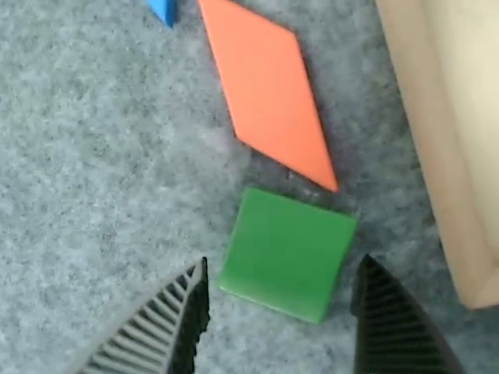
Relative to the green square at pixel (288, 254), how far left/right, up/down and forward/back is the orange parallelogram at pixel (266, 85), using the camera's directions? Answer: left: 0.7 centimetres, up: 5.1 centimetres, back: 0.3 centimetres
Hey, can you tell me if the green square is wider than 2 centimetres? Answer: yes
